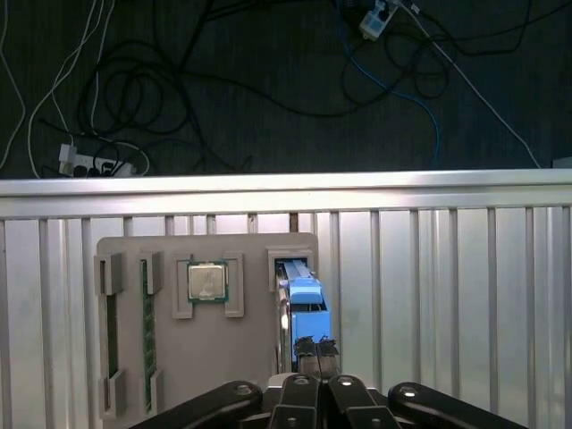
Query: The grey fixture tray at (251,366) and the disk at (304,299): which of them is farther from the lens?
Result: That's the grey fixture tray.
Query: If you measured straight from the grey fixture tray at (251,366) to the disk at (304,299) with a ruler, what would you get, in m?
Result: That's roughly 0.186 meters.
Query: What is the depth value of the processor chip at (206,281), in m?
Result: It's roughly 0.320 meters from the lens.
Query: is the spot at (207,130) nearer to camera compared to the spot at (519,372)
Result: No.
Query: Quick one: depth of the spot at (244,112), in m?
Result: Around 1.149 meters.
